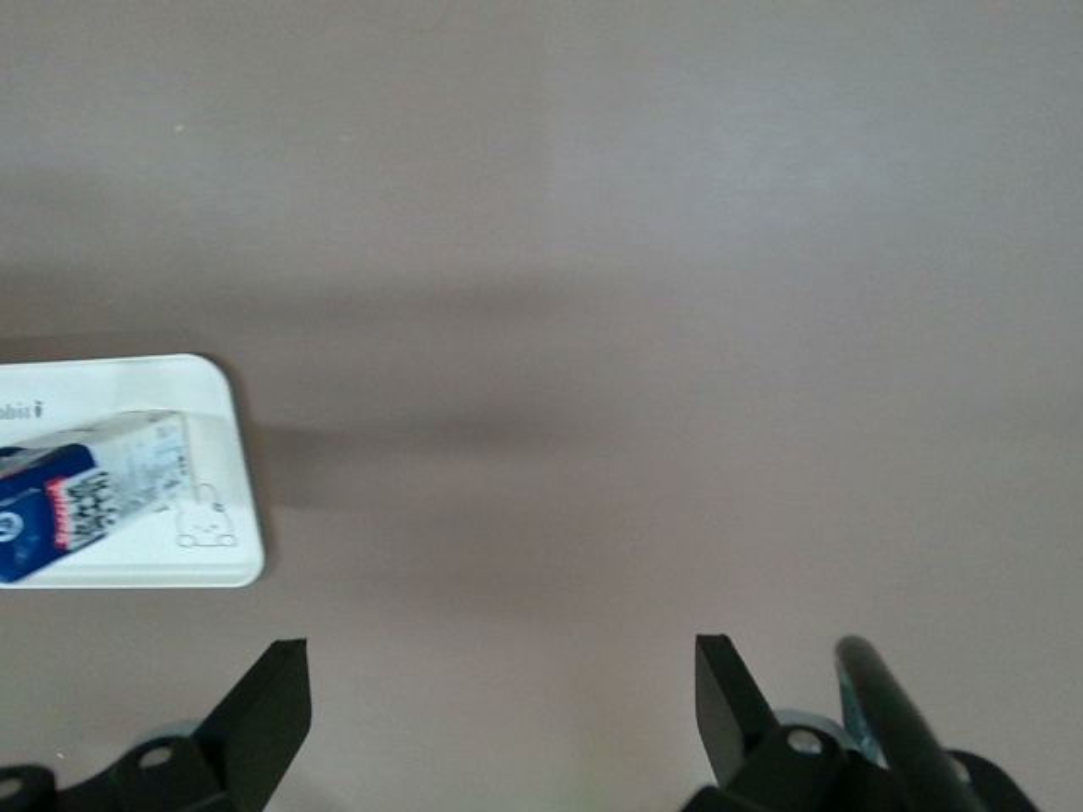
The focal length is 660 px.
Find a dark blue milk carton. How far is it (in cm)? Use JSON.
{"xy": [76, 482], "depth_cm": 45.8}
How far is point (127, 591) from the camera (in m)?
0.632
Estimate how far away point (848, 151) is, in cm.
45.5
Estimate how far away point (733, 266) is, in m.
0.486
